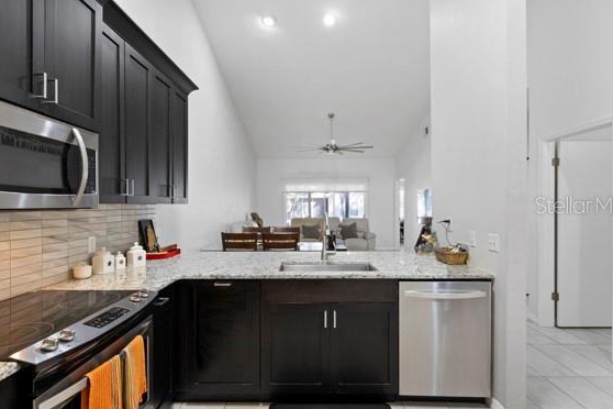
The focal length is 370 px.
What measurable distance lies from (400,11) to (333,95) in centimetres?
230

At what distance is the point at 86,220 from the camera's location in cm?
249

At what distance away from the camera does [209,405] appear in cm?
253

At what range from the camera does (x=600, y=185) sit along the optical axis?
161 inches

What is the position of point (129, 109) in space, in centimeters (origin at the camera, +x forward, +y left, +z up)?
(238, 112, 60)

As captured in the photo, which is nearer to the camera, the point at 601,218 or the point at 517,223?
the point at 517,223

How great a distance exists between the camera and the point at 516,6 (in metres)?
2.31

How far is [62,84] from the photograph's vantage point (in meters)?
1.59

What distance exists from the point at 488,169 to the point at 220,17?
4538 mm

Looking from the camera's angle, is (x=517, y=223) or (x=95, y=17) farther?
(x=517, y=223)

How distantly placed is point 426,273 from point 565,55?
10.3 ft

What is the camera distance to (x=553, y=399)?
103 inches

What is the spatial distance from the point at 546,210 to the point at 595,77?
141 centimetres

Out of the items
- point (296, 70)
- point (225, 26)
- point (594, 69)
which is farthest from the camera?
point (296, 70)

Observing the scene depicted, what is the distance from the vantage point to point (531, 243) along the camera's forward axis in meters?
4.41

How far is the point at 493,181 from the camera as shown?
2473mm

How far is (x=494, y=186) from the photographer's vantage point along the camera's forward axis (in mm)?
2461

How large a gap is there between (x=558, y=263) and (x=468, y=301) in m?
2.41

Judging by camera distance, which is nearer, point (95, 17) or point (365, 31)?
point (95, 17)

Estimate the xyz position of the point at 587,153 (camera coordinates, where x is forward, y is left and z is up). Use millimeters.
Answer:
(4091, -3082, 560)

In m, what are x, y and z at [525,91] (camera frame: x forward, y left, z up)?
(2.34, -1.37, 0.71)

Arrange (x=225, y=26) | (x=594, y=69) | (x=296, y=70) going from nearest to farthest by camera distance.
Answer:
(x=594, y=69) < (x=225, y=26) < (x=296, y=70)

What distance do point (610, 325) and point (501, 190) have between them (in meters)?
3.00
